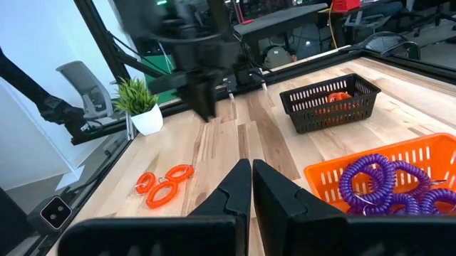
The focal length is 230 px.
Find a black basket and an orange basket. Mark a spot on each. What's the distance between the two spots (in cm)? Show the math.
Black basket: at (315, 114), depth ≈ 40.5 cm
Orange basket: at (428, 151), depth ≈ 24.6 cm
Gap across the image ≈ 8.1 cm
Depth gap = 40.5 - 24.6 = 15.9 cm
Total distance = √(gap across the image² + depth gap²) = √(8.1² + 15.9²) = 17.8 cm
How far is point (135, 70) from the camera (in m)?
0.76
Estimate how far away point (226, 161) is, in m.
0.43
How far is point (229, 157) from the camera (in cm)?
44.1
